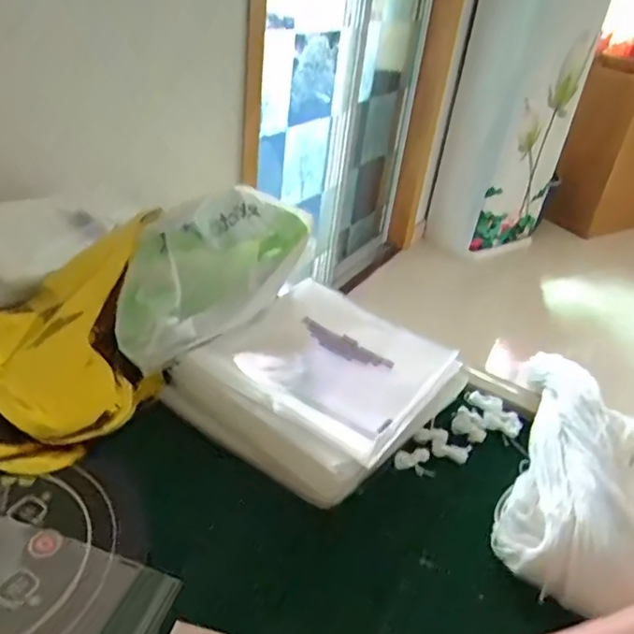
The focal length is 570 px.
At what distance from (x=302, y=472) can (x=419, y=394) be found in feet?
0.492

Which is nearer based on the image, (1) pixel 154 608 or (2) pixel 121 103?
(1) pixel 154 608

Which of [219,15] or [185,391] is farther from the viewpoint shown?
[219,15]

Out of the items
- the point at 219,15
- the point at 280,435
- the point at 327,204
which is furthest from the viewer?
the point at 327,204

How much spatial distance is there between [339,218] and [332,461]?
2053 mm

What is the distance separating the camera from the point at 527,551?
1.416 ft

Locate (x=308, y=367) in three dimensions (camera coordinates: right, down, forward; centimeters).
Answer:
(-0.9, 5.1, 57.7)

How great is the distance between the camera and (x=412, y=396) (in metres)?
0.561

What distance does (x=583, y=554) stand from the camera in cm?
41.7

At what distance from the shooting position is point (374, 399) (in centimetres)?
55.0

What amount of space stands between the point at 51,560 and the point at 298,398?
0.766ft

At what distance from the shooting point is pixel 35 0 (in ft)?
4.023

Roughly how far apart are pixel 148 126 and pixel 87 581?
4.050 ft

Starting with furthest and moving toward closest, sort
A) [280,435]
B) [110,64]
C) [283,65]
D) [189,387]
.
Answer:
[283,65] > [110,64] > [189,387] > [280,435]

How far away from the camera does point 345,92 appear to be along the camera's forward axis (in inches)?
84.98

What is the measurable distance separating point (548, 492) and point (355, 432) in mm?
164

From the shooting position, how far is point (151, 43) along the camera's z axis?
1258 millimetres

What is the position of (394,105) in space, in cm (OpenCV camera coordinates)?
(37.3, -102.3, 276.8)

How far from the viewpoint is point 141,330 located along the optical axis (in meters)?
0.551

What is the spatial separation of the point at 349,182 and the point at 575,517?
7.079 ft

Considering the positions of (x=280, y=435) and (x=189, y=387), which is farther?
(x=189, y=387)

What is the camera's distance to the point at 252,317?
0.653 metres

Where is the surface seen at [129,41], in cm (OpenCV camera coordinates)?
(-41.4, -60.9, 126.7)
